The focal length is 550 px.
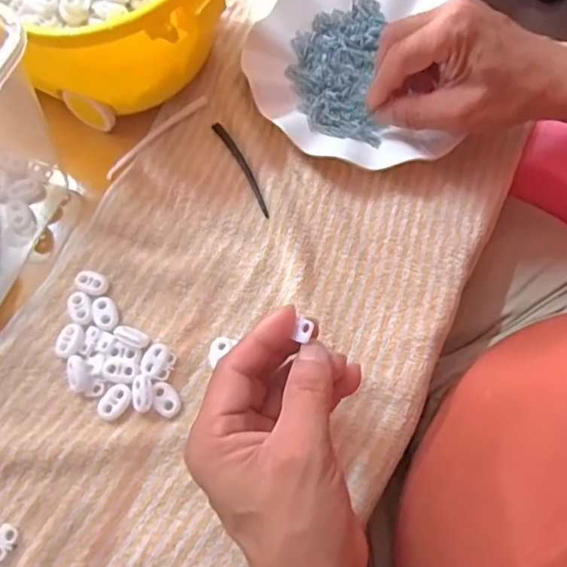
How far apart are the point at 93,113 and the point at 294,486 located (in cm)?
30.2

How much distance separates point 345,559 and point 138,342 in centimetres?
18.1

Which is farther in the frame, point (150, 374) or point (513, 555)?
point (150, 374)

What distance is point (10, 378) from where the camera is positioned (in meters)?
0.35

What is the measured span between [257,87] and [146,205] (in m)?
0.12

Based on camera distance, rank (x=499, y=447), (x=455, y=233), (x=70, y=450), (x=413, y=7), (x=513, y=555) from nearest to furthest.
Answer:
(x=513, y=555)
(x=499, y=447)
(x=70, y=450)
(x=455, y=233)
(x=413, y=7)

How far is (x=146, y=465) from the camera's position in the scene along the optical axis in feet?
1.09

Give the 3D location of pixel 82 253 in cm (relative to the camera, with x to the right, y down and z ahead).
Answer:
(-13.7, -2.1, 38.2)

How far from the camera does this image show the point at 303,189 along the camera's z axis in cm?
39.2

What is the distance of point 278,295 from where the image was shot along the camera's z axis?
14.47 inches

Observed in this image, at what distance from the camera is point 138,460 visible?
0.34m

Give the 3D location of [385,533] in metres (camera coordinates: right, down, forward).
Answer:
(0.066, 0.160, 0.360)

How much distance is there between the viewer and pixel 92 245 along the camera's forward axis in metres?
0.38

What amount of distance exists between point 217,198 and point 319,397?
7.37 inches

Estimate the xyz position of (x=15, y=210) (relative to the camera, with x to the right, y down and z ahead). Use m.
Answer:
(-0.179, -0.050, 0.374)

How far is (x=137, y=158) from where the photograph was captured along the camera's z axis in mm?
406

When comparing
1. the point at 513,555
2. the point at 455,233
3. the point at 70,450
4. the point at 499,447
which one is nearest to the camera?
the point at 513,555

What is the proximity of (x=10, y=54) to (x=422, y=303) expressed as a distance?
0.28m

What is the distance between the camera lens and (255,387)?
300mm

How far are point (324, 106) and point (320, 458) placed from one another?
264 mm

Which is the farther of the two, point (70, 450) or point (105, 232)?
point (105, 232)

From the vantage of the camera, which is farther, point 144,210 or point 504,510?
point 144,210

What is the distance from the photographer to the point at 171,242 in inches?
15.06
